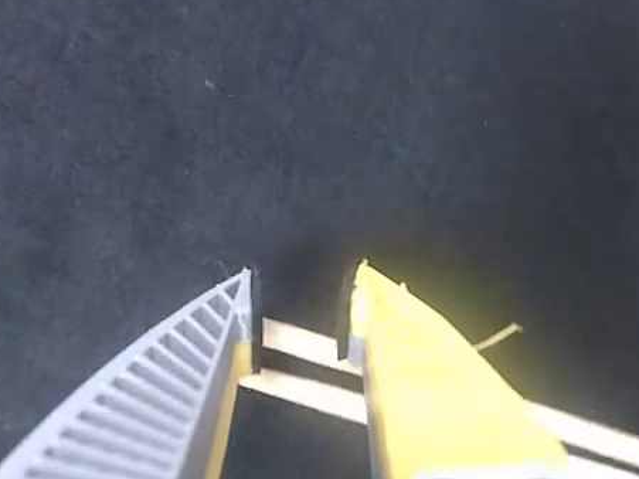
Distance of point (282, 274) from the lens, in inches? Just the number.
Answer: 5.5
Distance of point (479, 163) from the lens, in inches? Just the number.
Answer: 5.7
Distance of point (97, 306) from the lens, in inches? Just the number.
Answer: 5.4
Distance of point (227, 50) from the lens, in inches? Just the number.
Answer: 5.3
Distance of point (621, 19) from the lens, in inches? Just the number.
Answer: 5.8
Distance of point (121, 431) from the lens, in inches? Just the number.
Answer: 3.5
